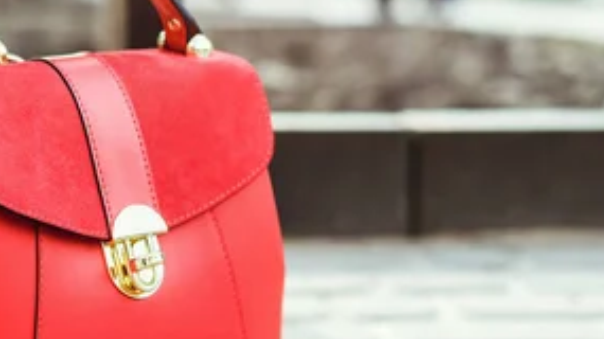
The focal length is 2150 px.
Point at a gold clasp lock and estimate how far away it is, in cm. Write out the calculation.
Position in the image: (136, 253)
Endpoints: (136, 299), (138, 204)
Size in the image = sqrt((138 - 136)^2 + (299 - 204)^2) = 95 px
Actual size ≈ 5.2 cm
Depth = focal length * actual size / size in the image = 2150 * 5.2 / 95 = 117.7 cm
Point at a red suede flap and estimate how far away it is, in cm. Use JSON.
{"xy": [56, 145], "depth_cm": 115.9}
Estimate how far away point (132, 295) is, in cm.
117.2
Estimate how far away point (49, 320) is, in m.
1.15
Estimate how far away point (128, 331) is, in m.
1.18
